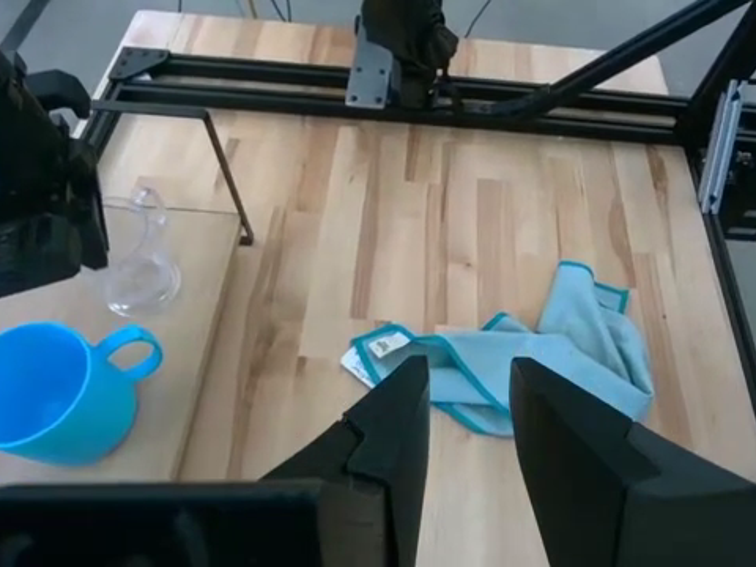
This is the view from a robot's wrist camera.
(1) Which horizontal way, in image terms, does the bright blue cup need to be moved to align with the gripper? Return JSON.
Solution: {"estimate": "right"}
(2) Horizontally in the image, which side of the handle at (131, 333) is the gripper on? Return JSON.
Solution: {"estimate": "right"}
